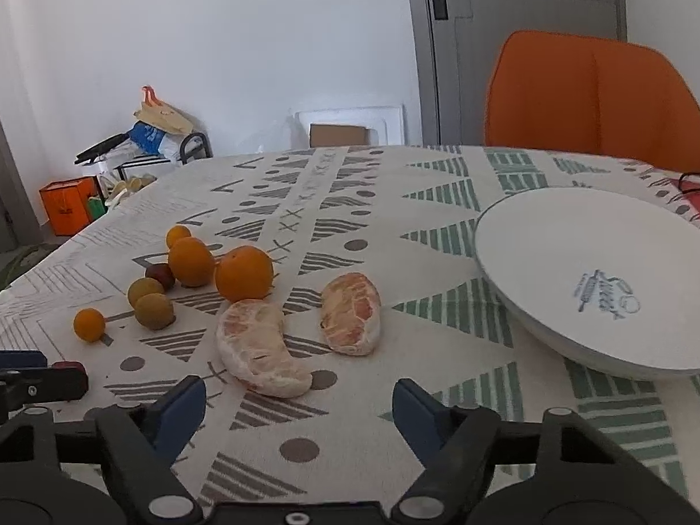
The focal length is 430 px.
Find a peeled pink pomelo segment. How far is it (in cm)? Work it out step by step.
Location: (249, 331)
Edge pixels: (226, 368), (283, 341)
Span in pixels = √((283 - 226)² + (368 - 341)²) = 63 px
Real span ≈ 3.7 cm
Distance from the camera = focal length · real span / span in pixels = 430 · 3.7 / 63 = 25.3 cm
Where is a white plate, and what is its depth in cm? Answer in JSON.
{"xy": [607, 277], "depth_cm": 24.8}
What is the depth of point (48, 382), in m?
0.208
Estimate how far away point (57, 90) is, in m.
2.031
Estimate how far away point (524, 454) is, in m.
0.079
